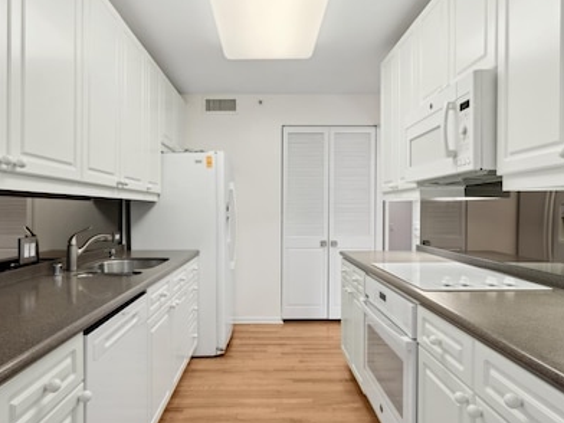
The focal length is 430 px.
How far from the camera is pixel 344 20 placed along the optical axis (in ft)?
9.36

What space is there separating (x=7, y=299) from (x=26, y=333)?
557mm

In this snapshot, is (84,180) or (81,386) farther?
(84,180)

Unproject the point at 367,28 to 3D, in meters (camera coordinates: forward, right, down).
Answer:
(2.97, 0.59, -1.26)

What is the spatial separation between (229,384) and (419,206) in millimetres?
1935

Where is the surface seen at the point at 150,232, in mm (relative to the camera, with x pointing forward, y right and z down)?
(3637, -1135, 181)

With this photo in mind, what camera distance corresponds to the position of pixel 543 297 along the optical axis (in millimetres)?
1606

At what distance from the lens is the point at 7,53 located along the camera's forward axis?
1403 mm

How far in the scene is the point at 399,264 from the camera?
261cm

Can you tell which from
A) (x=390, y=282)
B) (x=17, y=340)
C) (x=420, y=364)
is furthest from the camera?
(x=390, y=282)

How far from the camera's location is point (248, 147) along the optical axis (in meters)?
4.67

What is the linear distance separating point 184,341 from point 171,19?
7.29 feet

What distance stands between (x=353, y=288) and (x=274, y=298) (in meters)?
1.82

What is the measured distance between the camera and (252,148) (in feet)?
15.3

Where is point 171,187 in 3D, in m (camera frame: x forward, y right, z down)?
(3.64, -0.95, -0.20)

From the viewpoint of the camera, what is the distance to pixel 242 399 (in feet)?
9.17

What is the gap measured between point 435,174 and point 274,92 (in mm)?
2749

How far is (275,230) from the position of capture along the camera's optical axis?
4668 millimetres

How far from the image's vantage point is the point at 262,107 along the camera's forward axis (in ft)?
15.3

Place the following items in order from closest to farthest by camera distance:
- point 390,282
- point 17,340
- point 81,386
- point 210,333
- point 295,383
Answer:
point 17,340 < point 81,386 < point 390,282 < point 295,383 < point 210,333

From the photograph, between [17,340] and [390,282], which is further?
[390,282]

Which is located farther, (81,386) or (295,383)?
(295,383)

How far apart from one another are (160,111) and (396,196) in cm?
201
